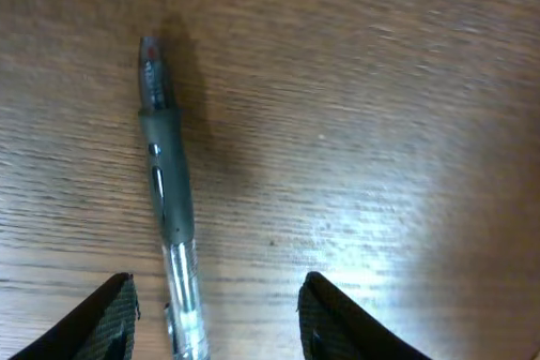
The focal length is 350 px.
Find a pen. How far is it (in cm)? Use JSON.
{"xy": [162, 167], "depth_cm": 9.3}
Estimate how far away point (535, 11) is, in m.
0.093
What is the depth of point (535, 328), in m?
0.149
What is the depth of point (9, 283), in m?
0.116
